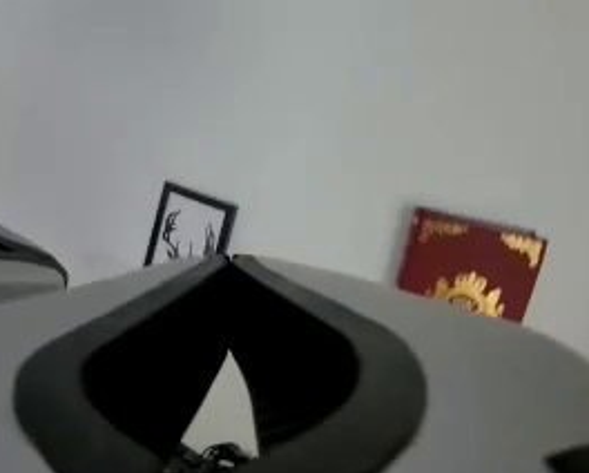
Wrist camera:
> Say whether the surface at (65, 148) is located less than 32 centimeters from the camera that shot this.
No.
> Find the depth of the surface at (311, 74). Roughly is fine.
About 50 centimeters.
> I'm wondering how far the surface at (335, 184) is from the surface at (117, 126). Roughly is fine.
About 48 centimeters.
> What's the camera's distance to the surface at (117, 126)? Roughly is fine.
About 64 centimeters.
> How do the surface at (34, 190) and the surface at (335, 184) compare, which is closer to the camera?
The surface at (335, 184).
> The surface at (465, 3) or the surface at (155, 244), farther from camera?
The surface at (155, 244).
